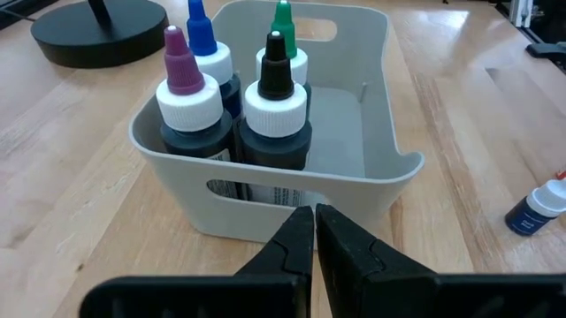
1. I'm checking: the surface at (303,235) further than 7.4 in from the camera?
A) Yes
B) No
B)
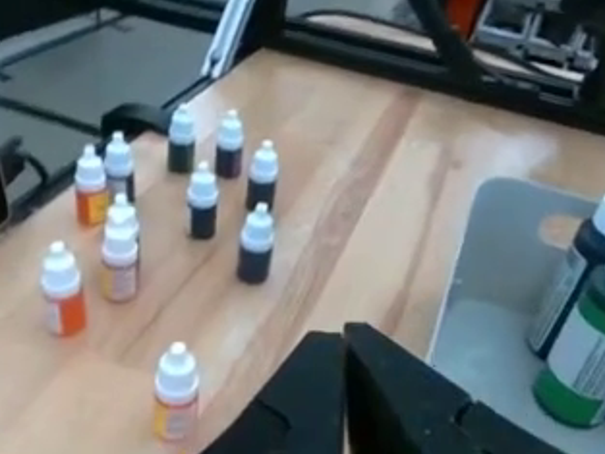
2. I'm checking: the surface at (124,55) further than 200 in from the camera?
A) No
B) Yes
A)
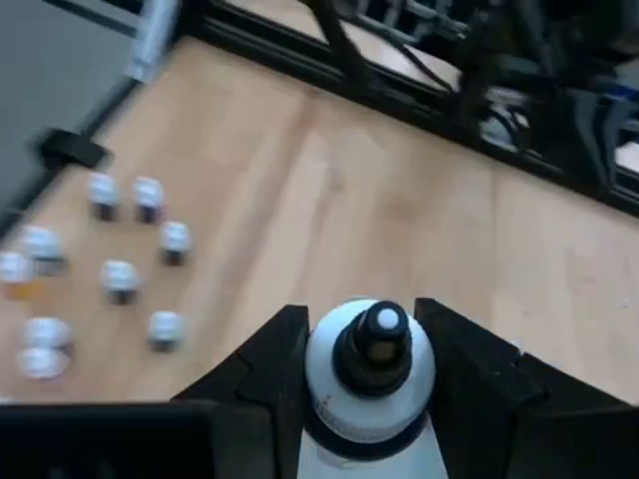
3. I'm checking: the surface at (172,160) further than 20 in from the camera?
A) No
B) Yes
A)
